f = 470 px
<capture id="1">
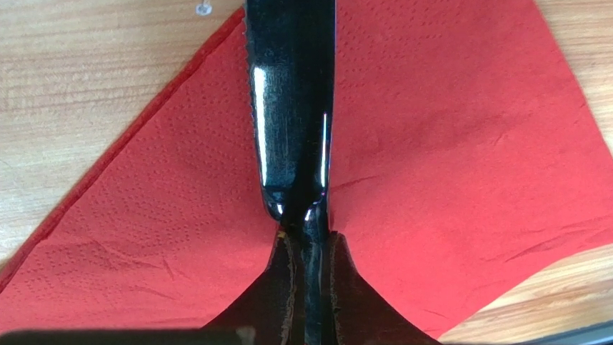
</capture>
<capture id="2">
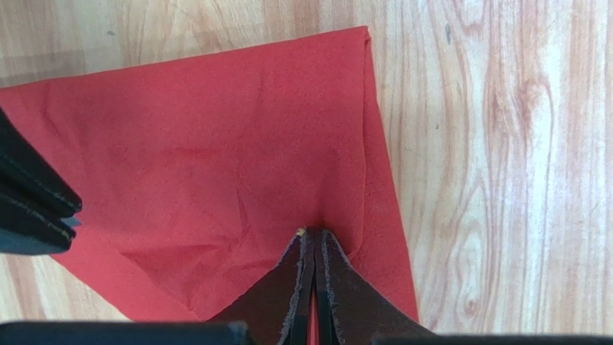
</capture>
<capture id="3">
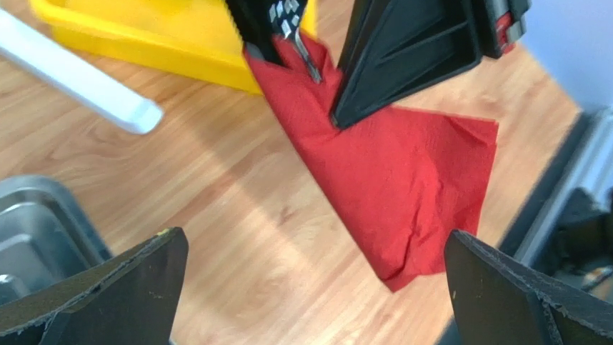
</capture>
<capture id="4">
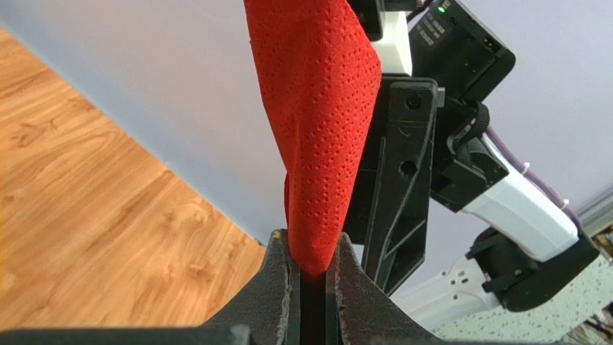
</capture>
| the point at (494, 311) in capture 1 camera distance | 0.257 m |
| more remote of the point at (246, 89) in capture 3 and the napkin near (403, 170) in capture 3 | the point at (246, 89) in capture 3 |
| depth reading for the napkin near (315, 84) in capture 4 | 0.108 m |
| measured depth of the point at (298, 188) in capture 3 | 0.476 m |
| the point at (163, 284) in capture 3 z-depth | 0.129 m |
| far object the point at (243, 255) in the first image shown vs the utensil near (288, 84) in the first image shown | the point at (243, 255) in the first image shown |
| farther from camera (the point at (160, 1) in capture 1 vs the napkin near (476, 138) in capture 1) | the napkin near (476, 138) in capture 1 |
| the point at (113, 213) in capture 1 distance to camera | 0.129 m |
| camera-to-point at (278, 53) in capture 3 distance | 0.233 m |
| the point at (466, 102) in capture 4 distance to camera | 0.328 m |
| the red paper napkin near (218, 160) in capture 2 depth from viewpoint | 0.163 m |
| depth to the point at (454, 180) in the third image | 0.276 m |
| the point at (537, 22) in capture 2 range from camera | 0.134 m |
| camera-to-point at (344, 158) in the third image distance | 0.256 m |
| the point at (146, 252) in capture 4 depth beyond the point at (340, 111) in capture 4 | 0.557 m |
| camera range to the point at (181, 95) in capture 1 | 0.108 m |
